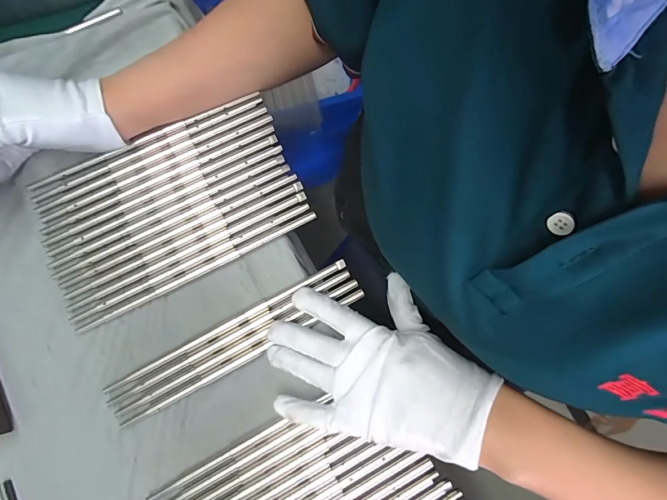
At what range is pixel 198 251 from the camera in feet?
0.999

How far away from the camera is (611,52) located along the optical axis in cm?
10.7

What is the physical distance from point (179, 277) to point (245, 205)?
0.082m

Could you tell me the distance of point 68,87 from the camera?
0.267 m

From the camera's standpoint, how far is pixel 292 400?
0.891ft

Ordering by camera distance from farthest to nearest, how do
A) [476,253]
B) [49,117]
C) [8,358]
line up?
[8,358], [49,117], [476,253]

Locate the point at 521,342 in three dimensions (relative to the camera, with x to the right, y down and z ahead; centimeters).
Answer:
(10.1, 4.9, 19.4)

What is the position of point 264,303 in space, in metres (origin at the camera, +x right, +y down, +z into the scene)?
(-0.057, 0.044, 0.299)

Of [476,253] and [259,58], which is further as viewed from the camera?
[259,58]

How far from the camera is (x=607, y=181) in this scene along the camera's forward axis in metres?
0.137

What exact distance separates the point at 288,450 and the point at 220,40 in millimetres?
329

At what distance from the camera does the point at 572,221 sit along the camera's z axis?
0.157 meters

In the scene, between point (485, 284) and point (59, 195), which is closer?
point (485, 284)

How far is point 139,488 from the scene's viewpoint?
0.274m

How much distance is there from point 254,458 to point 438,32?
0.995 feet

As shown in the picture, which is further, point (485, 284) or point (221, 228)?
point (221, 228)

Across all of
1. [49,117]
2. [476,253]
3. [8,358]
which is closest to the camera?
[476,253]

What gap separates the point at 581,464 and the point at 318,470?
0.174 metres

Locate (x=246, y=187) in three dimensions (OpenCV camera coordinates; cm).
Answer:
(-7.6, -5.4, 31.6)

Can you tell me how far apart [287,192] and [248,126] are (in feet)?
0.233

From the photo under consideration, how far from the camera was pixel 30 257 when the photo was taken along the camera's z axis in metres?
0.299

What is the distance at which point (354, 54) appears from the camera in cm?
27.5

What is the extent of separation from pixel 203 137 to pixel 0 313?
219 millimetres
